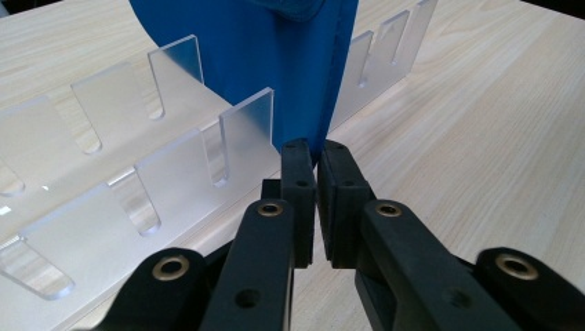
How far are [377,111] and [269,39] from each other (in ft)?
0.401

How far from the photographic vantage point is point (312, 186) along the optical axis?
0.270 feet

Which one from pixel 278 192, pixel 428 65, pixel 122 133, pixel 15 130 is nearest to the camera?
pixel 278 192

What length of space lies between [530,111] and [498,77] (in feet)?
0.141

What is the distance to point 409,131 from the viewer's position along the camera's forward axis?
0.217 meters

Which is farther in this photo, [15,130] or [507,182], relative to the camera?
[507,182]

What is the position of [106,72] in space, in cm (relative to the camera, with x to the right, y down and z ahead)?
(-9.3, -4.7, 14.8)

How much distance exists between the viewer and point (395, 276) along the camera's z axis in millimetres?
60

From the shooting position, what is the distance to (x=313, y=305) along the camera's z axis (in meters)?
0.145

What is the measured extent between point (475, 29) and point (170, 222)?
0.342 meters

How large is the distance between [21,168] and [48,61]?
0.177 metres

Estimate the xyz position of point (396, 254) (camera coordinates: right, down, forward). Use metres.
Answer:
(0.021, 0.018, 0.061)

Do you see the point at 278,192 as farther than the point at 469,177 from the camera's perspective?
No

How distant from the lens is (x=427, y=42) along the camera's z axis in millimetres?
292

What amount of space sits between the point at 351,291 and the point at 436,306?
10.9 centimetres

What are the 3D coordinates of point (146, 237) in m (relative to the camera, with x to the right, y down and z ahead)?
(-0.067, 0.033, 0.138)

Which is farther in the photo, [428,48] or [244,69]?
[428,48]

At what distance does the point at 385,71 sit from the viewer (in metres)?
0.220

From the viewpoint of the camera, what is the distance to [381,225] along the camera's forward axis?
70mm

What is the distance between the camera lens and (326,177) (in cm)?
9.4

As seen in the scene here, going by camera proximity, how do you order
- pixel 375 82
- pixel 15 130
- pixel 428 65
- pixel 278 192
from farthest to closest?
pixel 428 65, pixel 375 82, pixel 15 130, pixel 278 192

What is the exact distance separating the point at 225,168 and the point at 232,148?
17 mm

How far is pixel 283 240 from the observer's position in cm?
6.4
